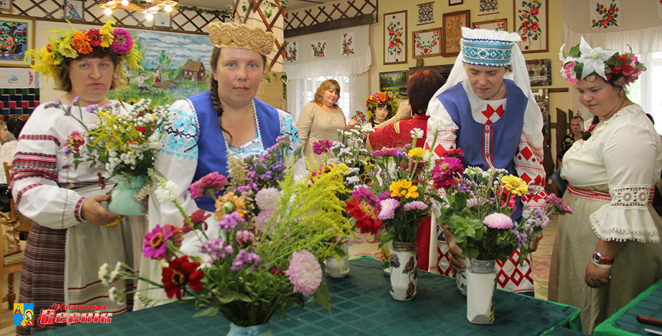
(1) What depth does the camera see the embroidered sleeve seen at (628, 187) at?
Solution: 1.77 m
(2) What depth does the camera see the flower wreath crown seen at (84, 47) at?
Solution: 1.83 m
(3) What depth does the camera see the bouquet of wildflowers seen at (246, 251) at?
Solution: 0.97 m
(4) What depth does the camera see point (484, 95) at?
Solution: 1.88 m
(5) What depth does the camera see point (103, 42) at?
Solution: 1.86 m
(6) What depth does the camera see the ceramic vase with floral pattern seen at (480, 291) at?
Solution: 1.34 m
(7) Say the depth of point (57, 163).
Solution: 1.77 m
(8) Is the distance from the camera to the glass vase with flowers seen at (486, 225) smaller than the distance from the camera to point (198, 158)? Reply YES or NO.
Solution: YES
